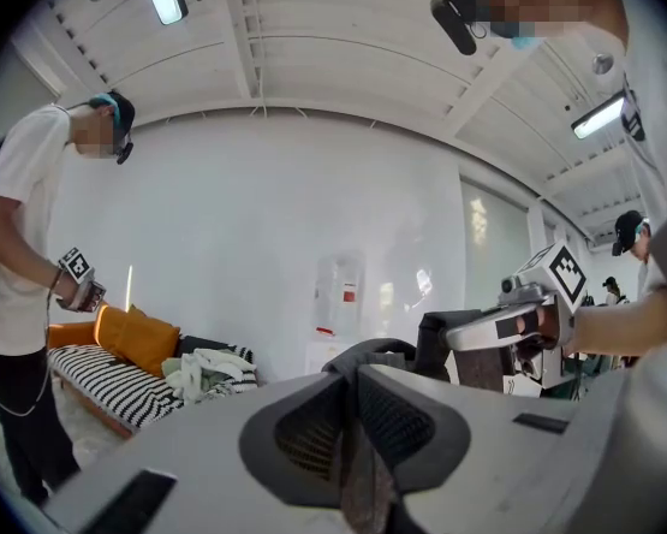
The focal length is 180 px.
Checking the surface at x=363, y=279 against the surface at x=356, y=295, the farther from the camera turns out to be the surface at x=363, y=279.
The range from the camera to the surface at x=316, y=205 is 1.32m.
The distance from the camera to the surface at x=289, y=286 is 1.21m.
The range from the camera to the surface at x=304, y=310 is 1.19m.
